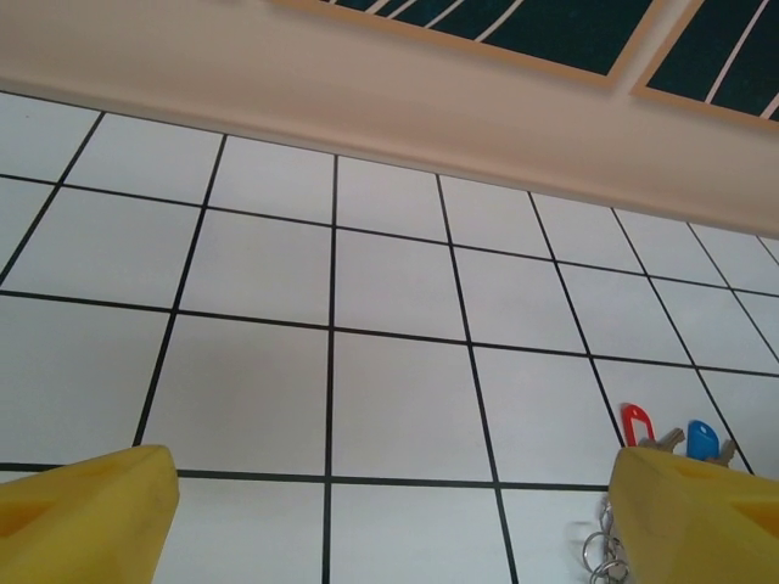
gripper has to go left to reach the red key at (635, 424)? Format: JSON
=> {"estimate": false}
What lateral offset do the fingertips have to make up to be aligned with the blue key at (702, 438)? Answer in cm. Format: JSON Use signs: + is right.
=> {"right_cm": 22.3}
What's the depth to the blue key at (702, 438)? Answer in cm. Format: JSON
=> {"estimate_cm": 34.0}
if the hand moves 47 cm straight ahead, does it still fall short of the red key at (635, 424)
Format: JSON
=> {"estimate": false}
